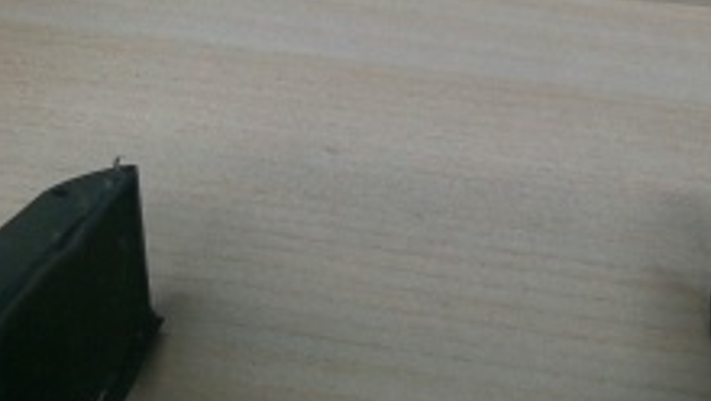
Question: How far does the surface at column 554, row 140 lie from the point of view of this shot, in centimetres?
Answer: 11.3 centimetres

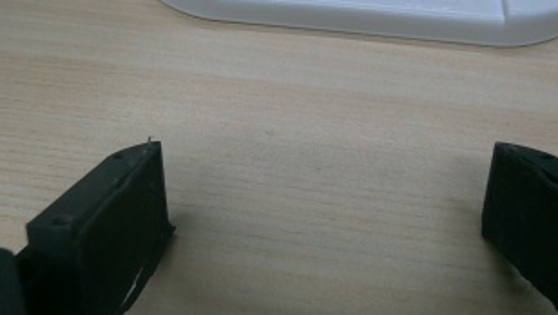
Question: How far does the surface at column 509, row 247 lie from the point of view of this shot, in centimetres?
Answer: 8.0 centimetres

